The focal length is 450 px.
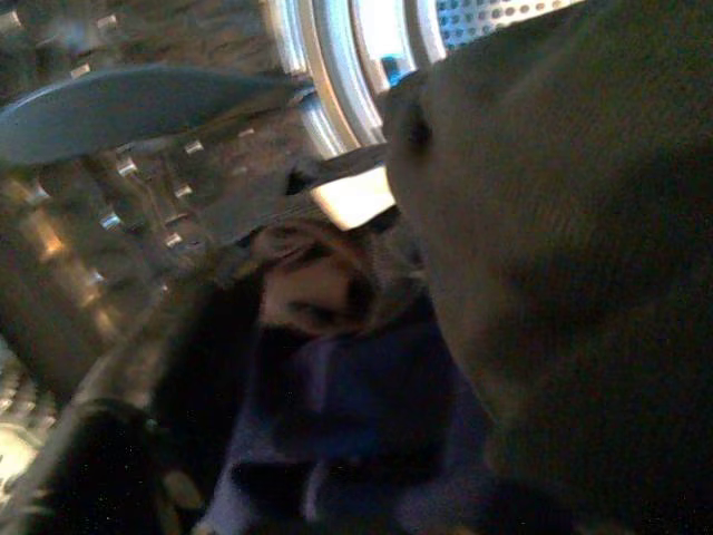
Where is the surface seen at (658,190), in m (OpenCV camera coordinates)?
(0.038, -0.009, 0.056)

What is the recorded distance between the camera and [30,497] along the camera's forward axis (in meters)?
0.06

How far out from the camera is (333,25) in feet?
1.48

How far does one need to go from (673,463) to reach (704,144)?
3.9 centimetres

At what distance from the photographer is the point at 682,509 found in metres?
0.05

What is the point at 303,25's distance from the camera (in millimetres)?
451

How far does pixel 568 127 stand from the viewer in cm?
6.0

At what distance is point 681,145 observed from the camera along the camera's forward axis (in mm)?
54

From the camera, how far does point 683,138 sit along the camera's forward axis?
54 millimetres

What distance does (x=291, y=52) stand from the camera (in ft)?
1.51

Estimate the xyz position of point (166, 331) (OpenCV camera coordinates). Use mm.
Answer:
(-28, 10, 66)

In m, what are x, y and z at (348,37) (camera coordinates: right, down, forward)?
(-0.008, -0.227, 0.454)

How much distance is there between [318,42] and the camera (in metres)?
0.46
